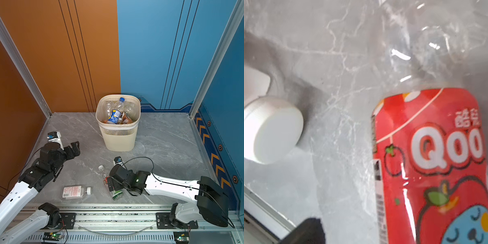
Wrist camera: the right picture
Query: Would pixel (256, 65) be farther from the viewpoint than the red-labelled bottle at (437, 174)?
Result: yes
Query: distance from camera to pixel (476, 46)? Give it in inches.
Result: From the viewpoint of this photo, pixel (476, 46) is 7.0 inches away.
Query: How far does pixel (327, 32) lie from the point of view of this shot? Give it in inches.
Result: The range from the camera to pixel (327, 32) is 9.6 inches.
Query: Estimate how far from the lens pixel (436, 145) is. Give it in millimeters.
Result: Along the camera's viewing axis, pixel (436, 145) is 135 millimeters out.
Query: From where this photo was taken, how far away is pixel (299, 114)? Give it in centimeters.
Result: Pixel (299, 114) lies at roughly 23.9 centimeters from the camera.
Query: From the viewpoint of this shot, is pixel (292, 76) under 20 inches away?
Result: yes
